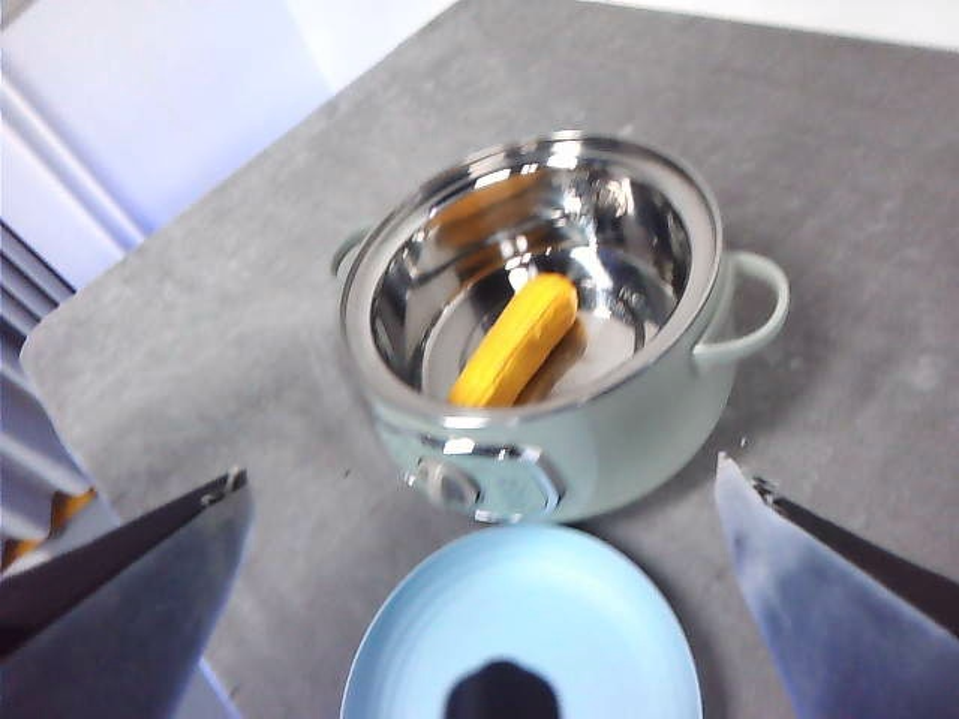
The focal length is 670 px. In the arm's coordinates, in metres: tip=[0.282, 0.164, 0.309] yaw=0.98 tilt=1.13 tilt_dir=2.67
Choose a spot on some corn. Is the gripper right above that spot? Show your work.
Corn: at (517, 342)
Spot straight below the gripper: below the image
Error right in the image: about -0.030 m
Error up in the image: about 0.235 m
Image right, in the arm's axes = (cos(yaw), sin(yaw)) = (cos(0.98), sin(0.98)) = (0.557, 0.830)
Image up, in the arm's axes = (-sin(yaw), cos(yaw)) = (-0.830, 0.557)
Move = error right * image right + error up * image up = -0.030 * (0.557, 0.830) + 0.235 * (-0.830, 0.557) = (-0.212, 0.106) m
New position = tip + move = (0.282, 0.164) + (-0.212, 0.106) = (0.070, 0.270) m
Distance to move = sqrt((-0.212)^2 + 0.106^2) = 0.237 m
Lined up (within 0.02 m)? 0.237 >= 0.02, so no
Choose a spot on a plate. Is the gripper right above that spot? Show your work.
Plate: at (525, 629)
Spot straight below the gripper: below the image
Error right in the image: about -0.046 m
Error up in the image: about 0.081 m
Image right, in the arm's axes = (cos(yaw), sin(yaw)) = (cos(0.98), sin(0.98)) = (0.557, 0.830)
Image up, in the arm's axes = (-sin(yaw), cos(yaw)) = (-0.830, 0.557)
Move = error right * image right + error up * image up = -0.046 * (0.557, 0.830) + 0.081 * (-0.830, 0.557) = (-0.093, 0.007) m
New position = tip + move = (0.282, 0.164) + (-0.093, 0.007) = (0.189, 0.171) m
Distance to move = sqrt((-0.093)^2 + 0.007^2) = 0.093 m
Lined up (within 0.02 m)? 0.093 >= 0.02, so no
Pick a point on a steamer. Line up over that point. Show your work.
Steamer: at (600, 420)
Spot straight below the gripper: below the image
Error right in the image: about 0.017 m
Error up in the image: about 0.139 m
Image right, in the arm's axes = (cos(yaw), sin(yaw)) = (cos(0.98), sin(0.98)) = (0.557, 0.830)
Image up, in the arm's axes = (-sin(yaw), cos(yaw)) = (-0.830, 0.557)
Move = error right * image right + error up * image up = 0.017 * (0.557, 0.830) + 0.139 * (-0.830, 0.557) = (-0.106, 0.092) m
New position = tip + move = (0.282, 0.164) + (-0.106, 0.092) = (0.176, 0.256) m
Distance to move = sqrt((-0.106)^2 + 0.092^2) = 0.140 m
Lined up before moving (within 0.02 m)? 0.140 >= 0.02, so no
